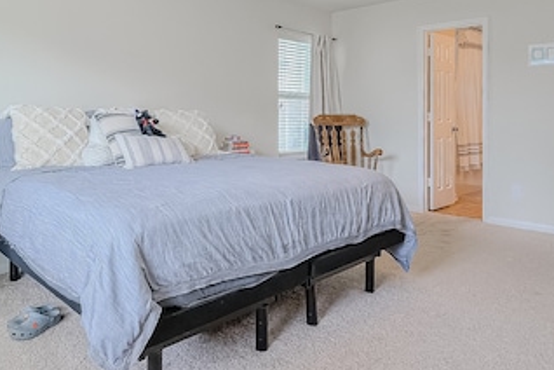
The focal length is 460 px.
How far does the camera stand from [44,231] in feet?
7.01

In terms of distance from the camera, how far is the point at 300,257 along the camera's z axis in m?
2.42

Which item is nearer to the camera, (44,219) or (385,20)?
(44,219)

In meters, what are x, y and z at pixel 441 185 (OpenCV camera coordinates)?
(1.97, -0.04, 5.83)

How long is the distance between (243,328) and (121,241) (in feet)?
3.66

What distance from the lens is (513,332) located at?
8.79ft

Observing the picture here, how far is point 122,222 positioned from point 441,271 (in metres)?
2.58

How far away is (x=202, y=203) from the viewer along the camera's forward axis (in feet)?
6.81

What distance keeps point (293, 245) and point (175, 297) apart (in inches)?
27.2

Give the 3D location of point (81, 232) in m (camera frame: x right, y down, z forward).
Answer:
(-0.81, 0.19, 1.90)

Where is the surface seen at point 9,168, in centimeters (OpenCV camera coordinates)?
(-171, -11, 287)

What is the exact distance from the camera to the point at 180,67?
13.9ft

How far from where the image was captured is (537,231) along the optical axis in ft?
15.8

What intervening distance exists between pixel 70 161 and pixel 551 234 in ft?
14.3

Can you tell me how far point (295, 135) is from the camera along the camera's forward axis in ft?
18.5

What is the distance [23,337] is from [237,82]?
10.4 feet

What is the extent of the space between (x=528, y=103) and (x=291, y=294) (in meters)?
3.22

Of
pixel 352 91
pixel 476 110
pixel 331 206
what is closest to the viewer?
pixel 331 206

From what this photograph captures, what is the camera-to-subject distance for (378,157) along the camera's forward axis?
571 centimetres

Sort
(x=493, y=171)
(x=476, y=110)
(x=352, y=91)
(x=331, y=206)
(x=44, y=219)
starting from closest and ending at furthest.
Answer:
(x=44, y=219)
(x=331, y=206)
(x=493, y=171)
(x=352, y=91)
(x=476, y=110)

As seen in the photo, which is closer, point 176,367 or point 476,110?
point 176,367

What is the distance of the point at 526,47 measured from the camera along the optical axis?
15.1 feet

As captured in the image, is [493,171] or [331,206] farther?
[493,171]
